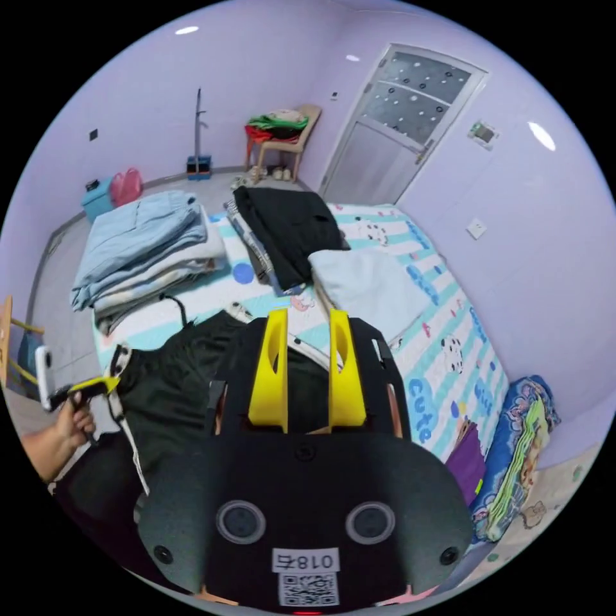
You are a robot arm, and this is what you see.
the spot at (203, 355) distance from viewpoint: 0.36 metres
